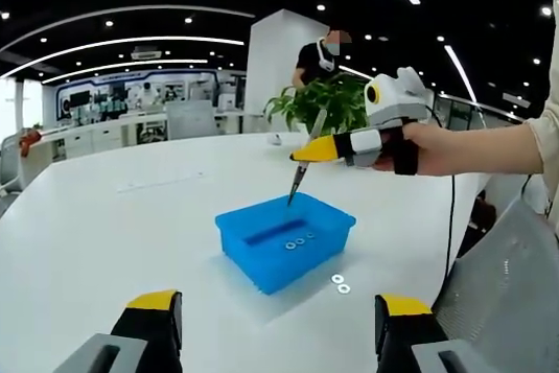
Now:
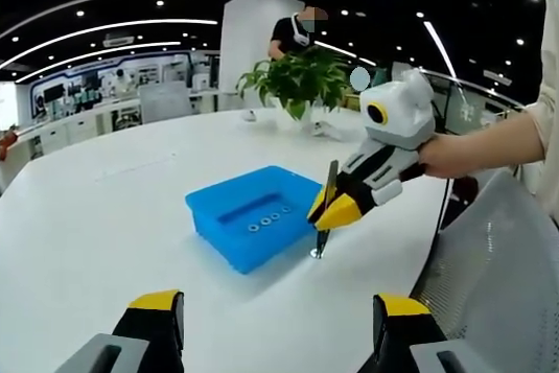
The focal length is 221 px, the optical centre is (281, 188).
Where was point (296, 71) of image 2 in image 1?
[322, 98]
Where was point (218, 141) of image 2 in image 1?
[244, 163]
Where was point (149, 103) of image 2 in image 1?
[175, 120]
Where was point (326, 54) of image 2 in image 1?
[351, 81]
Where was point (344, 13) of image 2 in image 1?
[367, 37]
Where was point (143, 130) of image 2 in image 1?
[169, 145]
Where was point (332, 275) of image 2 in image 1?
[352, 300]
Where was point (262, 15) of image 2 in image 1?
[288, 36]
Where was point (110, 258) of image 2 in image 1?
[133, 269]
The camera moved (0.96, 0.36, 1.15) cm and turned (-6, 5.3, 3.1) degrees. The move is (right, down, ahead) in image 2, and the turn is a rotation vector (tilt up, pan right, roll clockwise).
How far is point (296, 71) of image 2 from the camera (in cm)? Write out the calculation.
Match in image 1: (322, 98)
Lens distortion: too large to triangulate
Depth by eye ≈ 63.6 cm
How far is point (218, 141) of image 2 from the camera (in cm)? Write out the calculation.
Match in image 1: (244, 163)
Lens distortion: small
With the camera's turn undone = (244, 163) rotated by (6, -5.3, -3.1) degrees = (220, 141)
Disparity in x = 220 − 218 = 2 px, too small to triangulate
Depth by eye ≈ 65.5 cm
